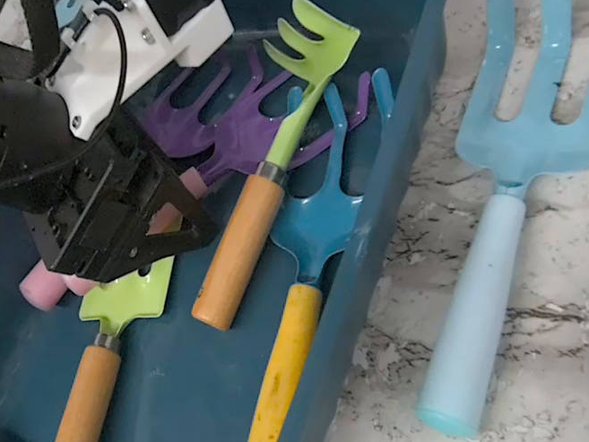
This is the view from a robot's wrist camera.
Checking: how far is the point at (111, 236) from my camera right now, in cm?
27.1 centimeters

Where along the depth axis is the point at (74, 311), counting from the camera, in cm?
37.2 centimeters

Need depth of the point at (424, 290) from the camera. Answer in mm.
303 millimeters

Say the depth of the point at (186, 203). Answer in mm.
311 millimeters

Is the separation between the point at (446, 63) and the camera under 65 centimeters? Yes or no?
Yes

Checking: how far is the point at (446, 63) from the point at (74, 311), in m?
0.262 meters

